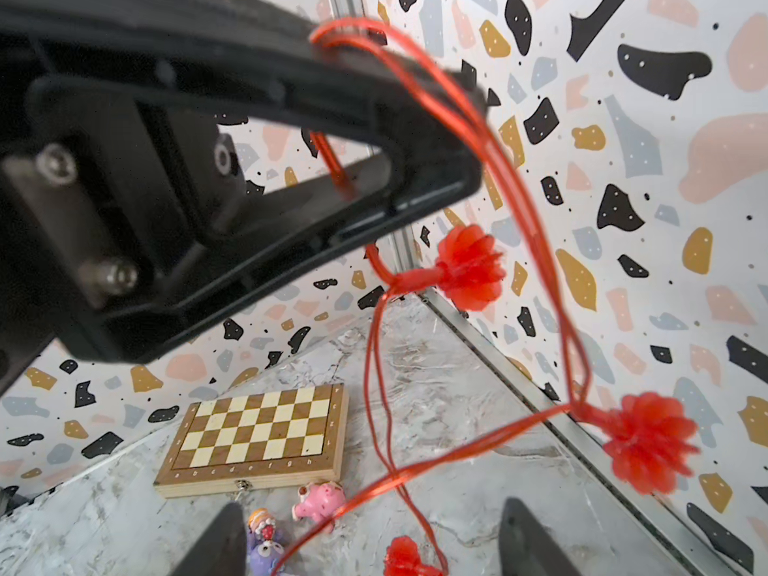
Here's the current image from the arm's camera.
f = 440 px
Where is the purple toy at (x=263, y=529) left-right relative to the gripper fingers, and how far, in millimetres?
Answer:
120 mm to the left
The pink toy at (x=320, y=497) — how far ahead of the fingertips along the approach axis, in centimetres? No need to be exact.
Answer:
27 cm
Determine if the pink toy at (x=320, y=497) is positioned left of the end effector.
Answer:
yes
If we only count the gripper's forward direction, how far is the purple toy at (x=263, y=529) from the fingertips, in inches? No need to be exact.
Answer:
10 in
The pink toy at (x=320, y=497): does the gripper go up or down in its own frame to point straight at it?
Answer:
down
